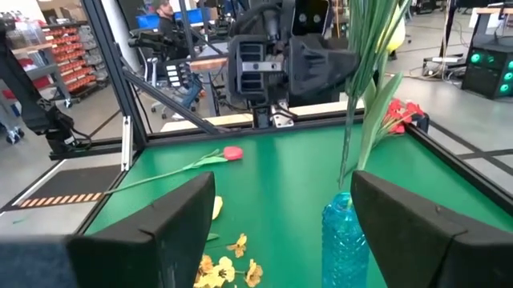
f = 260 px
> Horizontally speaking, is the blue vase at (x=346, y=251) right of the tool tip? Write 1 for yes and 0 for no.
1
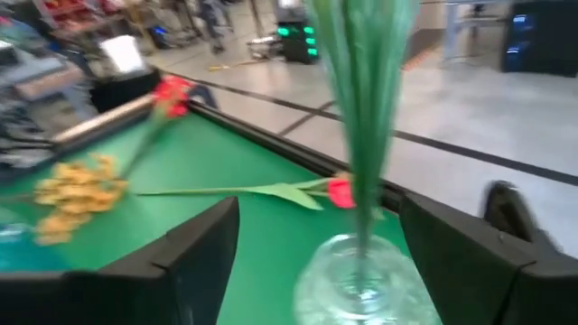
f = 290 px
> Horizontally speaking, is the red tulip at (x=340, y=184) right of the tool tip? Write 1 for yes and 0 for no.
1
